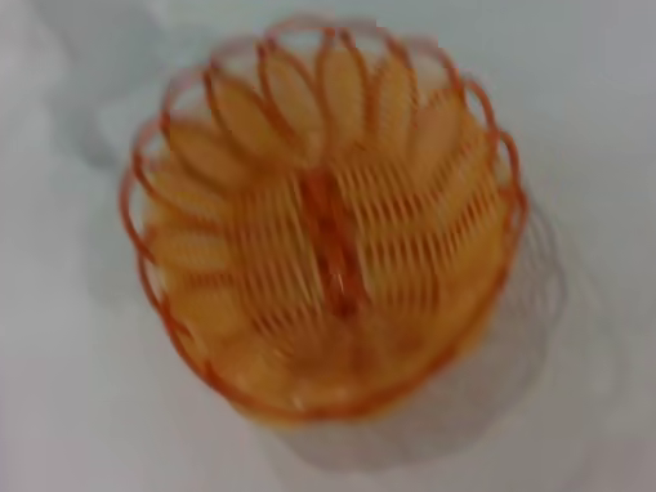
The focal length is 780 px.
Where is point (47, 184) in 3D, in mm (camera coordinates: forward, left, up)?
(387, 137, 30)

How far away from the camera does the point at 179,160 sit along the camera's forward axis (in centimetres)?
30.5

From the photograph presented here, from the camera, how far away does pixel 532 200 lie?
331mm

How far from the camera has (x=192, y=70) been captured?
425 mm

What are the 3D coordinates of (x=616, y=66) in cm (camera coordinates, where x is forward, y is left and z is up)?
(37.4, -13.8, 8.6)

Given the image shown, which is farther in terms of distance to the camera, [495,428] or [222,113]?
[222,113]

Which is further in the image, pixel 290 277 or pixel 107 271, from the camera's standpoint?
pixel 107 271

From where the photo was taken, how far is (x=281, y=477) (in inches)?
10.75

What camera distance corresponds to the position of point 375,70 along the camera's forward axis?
31.9 cm

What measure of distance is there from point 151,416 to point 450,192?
0.141 meters

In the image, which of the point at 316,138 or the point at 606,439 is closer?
the point at 606,439

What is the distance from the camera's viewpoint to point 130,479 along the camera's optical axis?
0.282 metres

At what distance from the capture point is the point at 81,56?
450 millimetres

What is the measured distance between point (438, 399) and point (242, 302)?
0.080m

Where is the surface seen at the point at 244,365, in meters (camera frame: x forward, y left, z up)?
(0.260, 0.028, -0.040)

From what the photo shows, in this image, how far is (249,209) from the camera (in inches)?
12.23

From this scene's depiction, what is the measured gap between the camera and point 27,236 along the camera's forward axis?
367 mm

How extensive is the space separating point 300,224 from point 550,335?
103 millimetres

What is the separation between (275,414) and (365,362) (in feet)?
0.125

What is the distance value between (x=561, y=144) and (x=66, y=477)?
9.66 inches

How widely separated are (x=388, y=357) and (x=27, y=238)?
0.634 feet
